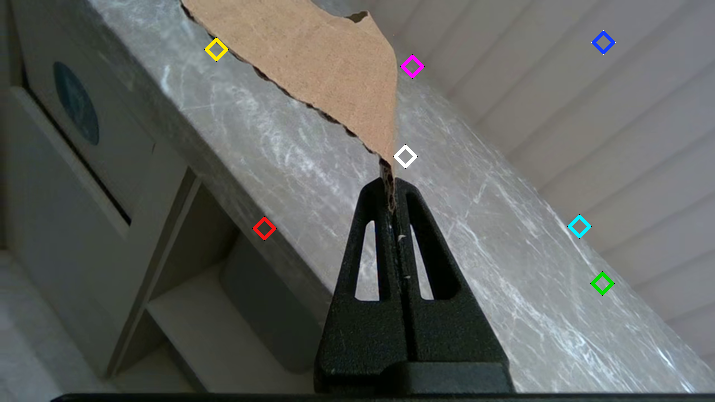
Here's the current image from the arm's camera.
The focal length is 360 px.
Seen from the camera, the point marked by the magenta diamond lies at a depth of 644 mm.
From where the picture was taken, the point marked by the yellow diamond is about 339 mm away.
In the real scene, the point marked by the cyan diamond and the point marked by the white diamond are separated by 380 mm, point to point.
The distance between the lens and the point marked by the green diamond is 541 mm.
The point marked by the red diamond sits 265 mm from the camera.
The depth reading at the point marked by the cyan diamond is 612 mm.
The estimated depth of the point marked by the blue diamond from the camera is 506 mm.
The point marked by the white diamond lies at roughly 430 mm from the camera.
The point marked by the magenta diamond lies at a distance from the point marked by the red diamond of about 488 mm.
